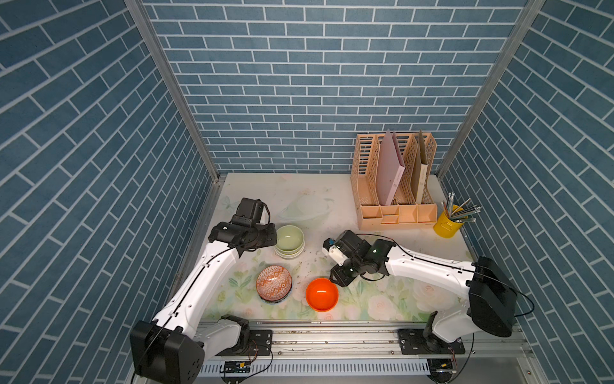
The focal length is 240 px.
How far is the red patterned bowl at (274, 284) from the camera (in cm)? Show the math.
Endpoints: (255, 284), (292, 284)
True span ~ 12.5 cm
Span in pixels = 292 - 255 = 37 px
Distance from the camera = focal length * true span / span in pixels = 240 * 12.5 / 37 = 81.1 cm
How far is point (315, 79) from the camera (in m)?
0.885
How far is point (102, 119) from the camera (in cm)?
61.0
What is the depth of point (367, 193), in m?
1.165
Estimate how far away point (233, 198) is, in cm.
114.3
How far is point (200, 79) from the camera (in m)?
0.887
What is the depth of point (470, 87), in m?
0.919
